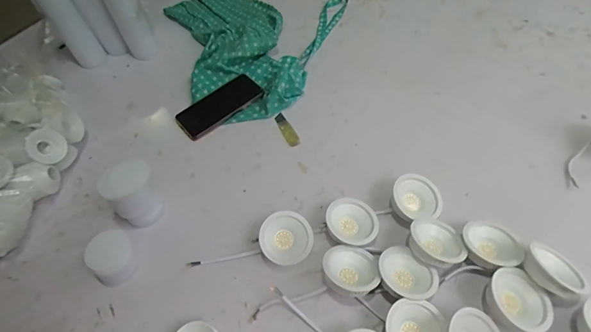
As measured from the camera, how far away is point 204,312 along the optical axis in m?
0.46

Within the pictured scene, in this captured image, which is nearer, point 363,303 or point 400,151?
point 363,303

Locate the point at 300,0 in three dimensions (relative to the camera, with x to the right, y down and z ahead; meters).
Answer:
(0.011, -0.394, 0.875)

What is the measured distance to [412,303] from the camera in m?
0.42

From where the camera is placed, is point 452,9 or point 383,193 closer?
point 383,193

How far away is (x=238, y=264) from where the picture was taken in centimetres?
50.5

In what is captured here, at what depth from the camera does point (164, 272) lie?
503 millimetres

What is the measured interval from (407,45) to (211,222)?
52.9 cm

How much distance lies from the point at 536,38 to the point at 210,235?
0.72 m

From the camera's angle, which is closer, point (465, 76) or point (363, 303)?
point (363, 303)

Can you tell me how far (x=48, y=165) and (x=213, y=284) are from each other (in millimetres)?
336

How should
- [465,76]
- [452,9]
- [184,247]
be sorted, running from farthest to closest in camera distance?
1. [452,9]
2. [465,76]
3. [184,247]

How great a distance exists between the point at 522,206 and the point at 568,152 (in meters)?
0.13

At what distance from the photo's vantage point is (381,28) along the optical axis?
80.0 cm

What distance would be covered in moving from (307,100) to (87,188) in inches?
16.10

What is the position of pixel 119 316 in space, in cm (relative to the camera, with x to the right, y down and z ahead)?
(-22.8, 19.4, 47.4)

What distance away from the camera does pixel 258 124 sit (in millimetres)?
661

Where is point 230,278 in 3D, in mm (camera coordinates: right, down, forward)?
(-87, 151, 492)

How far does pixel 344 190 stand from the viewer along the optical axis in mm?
565

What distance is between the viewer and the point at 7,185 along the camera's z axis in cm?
54.4

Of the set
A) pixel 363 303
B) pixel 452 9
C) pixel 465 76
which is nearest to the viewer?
pixel 363 303

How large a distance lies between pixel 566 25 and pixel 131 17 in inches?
34.22

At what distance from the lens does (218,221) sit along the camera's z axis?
54.2 centimetres
